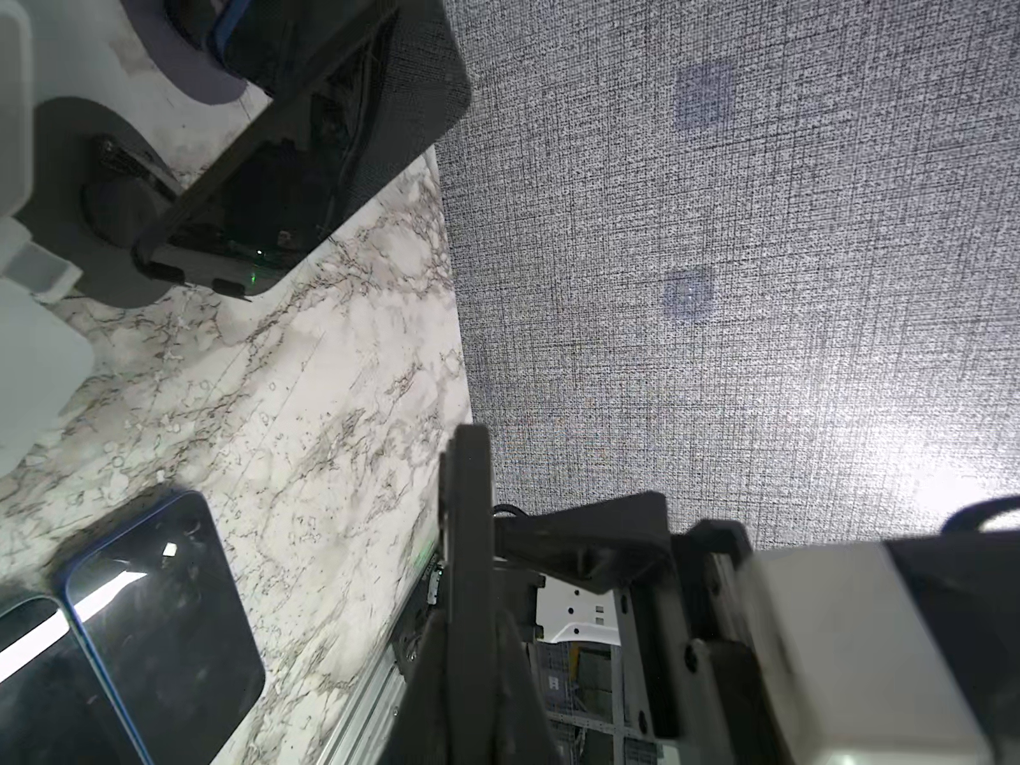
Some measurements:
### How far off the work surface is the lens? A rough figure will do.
9 inches.

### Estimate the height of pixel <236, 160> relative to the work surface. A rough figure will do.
4 inches.

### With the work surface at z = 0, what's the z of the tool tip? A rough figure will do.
8 inches.

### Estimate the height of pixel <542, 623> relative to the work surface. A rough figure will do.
6 inches.

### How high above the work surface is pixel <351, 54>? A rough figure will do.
6 inches.

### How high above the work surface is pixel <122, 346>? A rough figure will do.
0 inches.

